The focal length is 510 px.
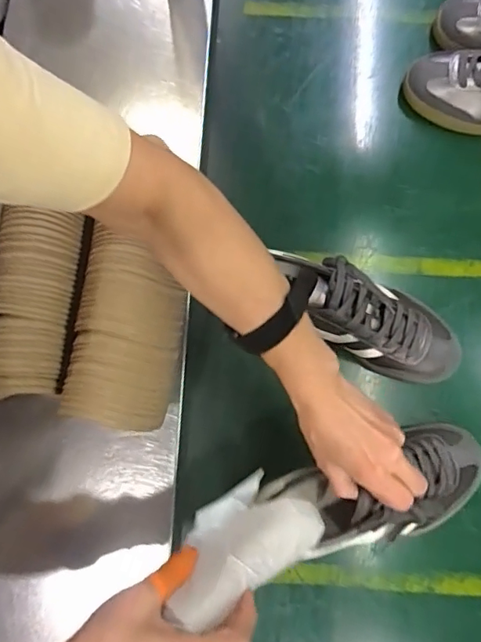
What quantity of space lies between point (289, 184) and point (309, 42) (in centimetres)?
20.9

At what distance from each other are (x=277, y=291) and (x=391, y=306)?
206 mm

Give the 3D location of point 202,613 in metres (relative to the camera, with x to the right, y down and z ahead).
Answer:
(-0.025, 0.200, 0.377)

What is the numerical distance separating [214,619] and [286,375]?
177mm

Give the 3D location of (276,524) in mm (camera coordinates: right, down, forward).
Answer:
(30, 159, 427)

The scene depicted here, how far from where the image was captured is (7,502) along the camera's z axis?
0.610 meters

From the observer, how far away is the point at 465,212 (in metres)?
0.621

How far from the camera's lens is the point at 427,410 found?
2.110 feet

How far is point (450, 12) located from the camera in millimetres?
622

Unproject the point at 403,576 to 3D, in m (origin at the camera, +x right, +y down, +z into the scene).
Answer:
(0.177, 0.268, 0.571)

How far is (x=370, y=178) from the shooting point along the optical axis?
64.6cm

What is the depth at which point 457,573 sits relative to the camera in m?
0.573

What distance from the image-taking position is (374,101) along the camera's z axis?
0.665m

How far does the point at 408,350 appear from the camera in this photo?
551 millimetres

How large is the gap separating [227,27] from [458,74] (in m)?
0.310

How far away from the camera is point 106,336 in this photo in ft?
1.395

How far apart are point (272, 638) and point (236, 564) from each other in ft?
0.731
